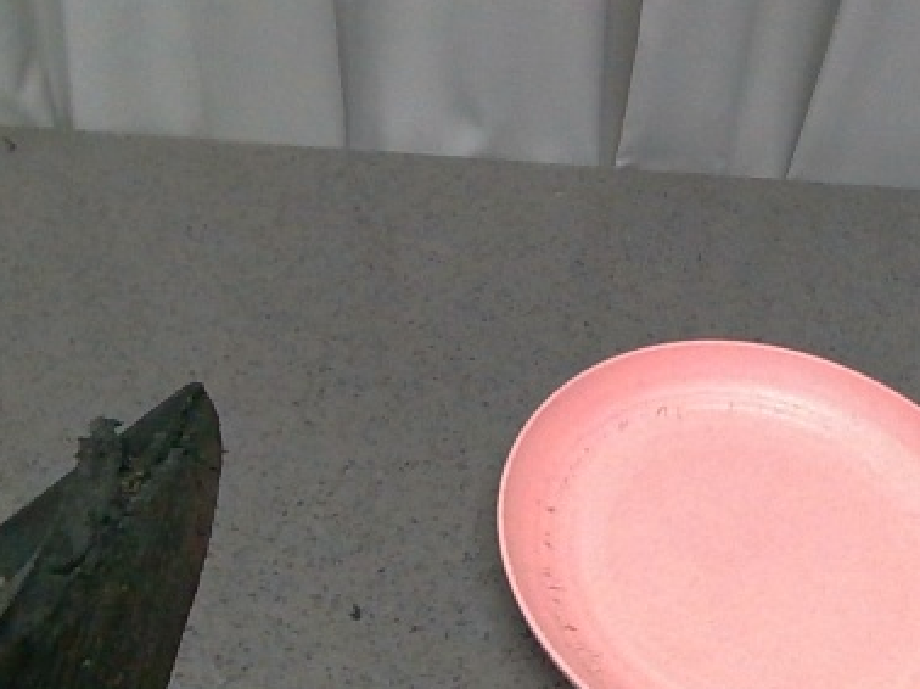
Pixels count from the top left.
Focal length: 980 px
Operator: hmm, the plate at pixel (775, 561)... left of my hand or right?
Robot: right
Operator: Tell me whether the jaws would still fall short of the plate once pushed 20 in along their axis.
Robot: no
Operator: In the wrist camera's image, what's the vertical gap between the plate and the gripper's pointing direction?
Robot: 10.4 in down
